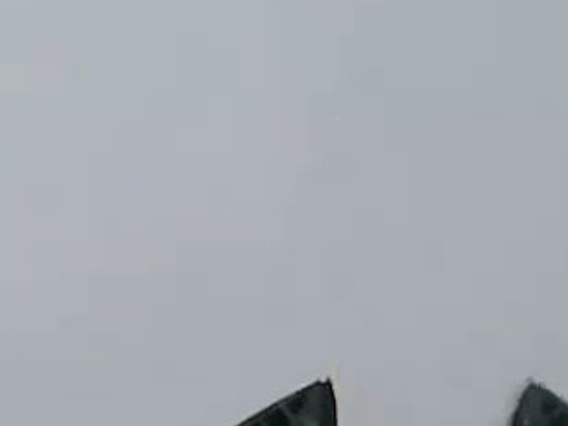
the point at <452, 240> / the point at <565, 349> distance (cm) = 8.1
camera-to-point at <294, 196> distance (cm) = 46.2
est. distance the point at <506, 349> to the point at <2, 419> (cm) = 37.1
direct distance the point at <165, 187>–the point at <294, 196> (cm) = 8.4
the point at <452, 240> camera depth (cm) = 42.4
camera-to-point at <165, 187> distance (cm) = 50.1
